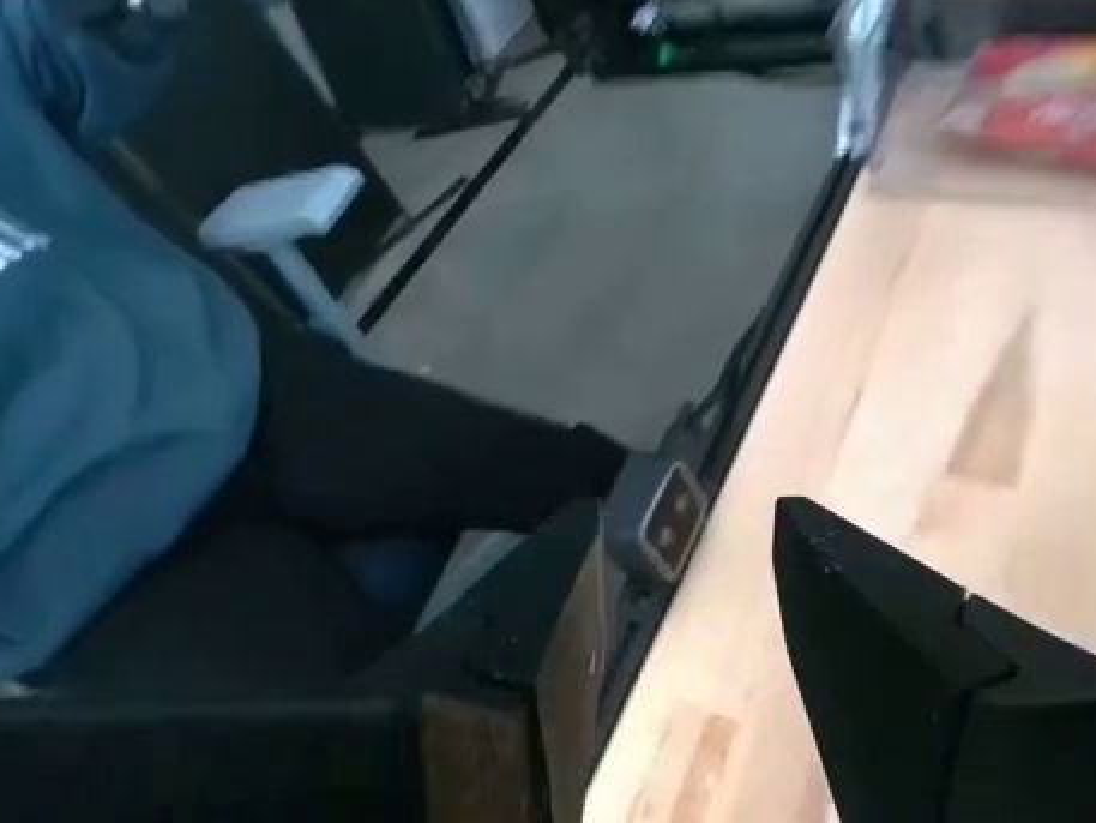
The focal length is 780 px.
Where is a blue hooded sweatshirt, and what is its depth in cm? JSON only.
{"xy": [51, 341], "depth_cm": 60.9}
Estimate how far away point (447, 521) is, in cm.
77.5
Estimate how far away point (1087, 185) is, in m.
0.458
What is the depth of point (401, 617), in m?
0.775
